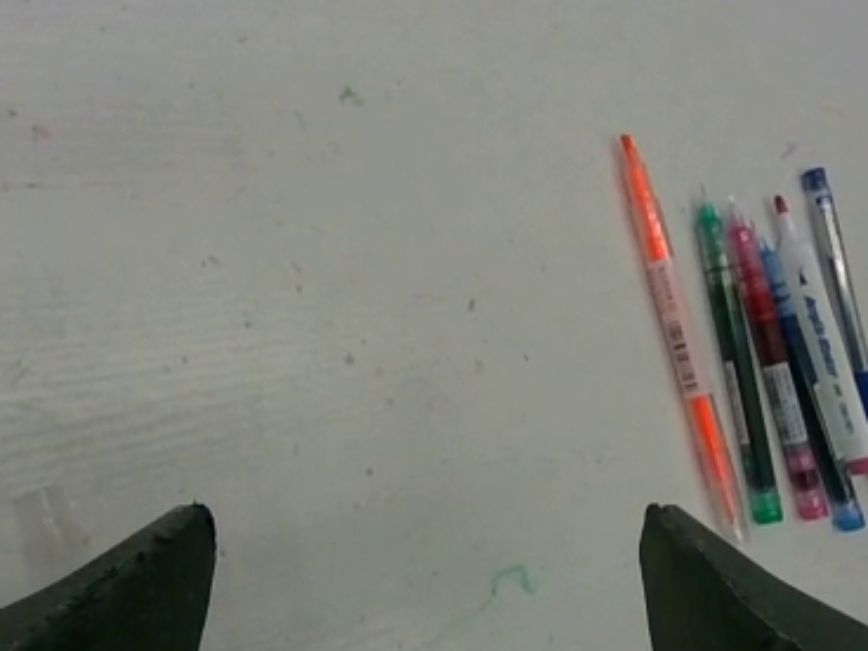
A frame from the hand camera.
**What distance separates the blue pen at (x=814, y=180) from the camera?**
37.2 cm

**gap between jaw tips and the green thin pen at (x=746, y=409)?**
20.3 cm

**Along the gripper's pointing direction, how far is the fingertip plane from the orange pen at (x=668, y=293)?**
14.7 cm

